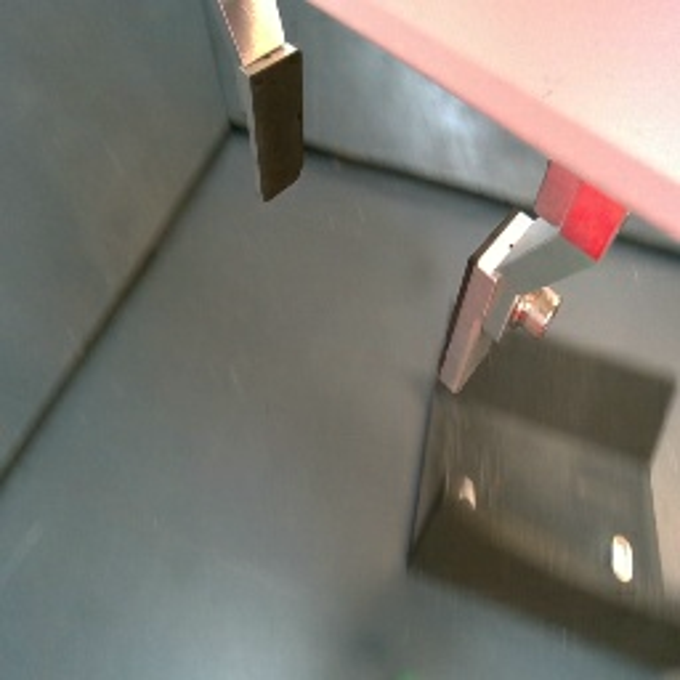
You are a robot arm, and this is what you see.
- what depth is the point at (447, 176) at
Tell me briefly.
- The estimated depth of the point at (447, 176) from the camera is 12.9 inches.
- How much distance separates the camera from the point at (354, 62)? Tell me briefly.
- Relative to the camera, the point at (354, 62) sits at a depth of 13.1 inches.
- How far is the point at (227, 86) to the point at (447, 176)? Tell me briefly.
- Straight-line distance, the point at (227, 86) to the point at (447, 176): 7.7 inches.
- What distance is the point at (227, 86) from the camera at? Tell me briefly.
- The point at (227, 86) lies at roughly 14.0 inches from the camera.
